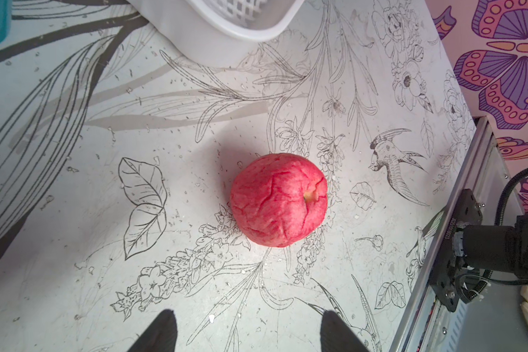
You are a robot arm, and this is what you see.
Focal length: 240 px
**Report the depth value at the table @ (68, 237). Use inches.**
5.9

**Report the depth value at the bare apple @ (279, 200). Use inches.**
6.2

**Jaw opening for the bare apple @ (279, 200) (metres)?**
0.073

